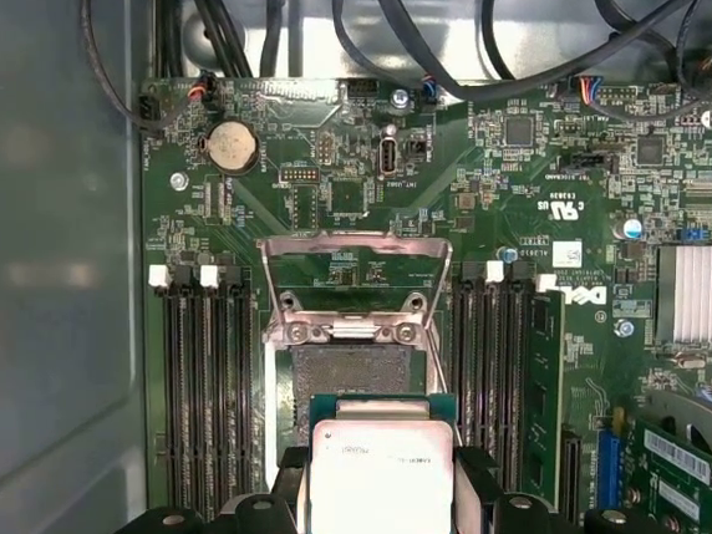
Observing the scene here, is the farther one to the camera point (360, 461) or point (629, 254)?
point (629, 254)

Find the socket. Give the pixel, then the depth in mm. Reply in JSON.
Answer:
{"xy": [354, 375], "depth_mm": 213}

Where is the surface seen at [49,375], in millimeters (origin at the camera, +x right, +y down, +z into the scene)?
(-94, 33, 149)

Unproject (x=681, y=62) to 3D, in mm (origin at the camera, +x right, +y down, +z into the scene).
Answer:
(138, -86, 209)

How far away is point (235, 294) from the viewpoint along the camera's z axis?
0.20 metres

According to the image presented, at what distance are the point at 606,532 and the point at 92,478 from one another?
16.7 centimetres

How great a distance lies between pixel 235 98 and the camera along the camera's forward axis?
21.2 centimetres

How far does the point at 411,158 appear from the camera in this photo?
0.21 m

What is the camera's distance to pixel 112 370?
19.0 centimetres

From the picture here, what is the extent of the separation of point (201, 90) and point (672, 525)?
9.30 inches

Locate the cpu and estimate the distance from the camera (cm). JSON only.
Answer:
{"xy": [381, 489], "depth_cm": 14.7}

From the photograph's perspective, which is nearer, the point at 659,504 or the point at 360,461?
the point at 360,461

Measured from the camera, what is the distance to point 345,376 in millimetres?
213

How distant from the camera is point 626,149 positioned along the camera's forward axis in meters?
0.22

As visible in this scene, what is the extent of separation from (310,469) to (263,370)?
0.243ft

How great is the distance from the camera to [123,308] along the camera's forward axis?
0.20m

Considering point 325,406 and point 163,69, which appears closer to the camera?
point 325,406

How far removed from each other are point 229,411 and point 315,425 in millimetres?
82

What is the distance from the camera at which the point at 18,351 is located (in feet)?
0.44
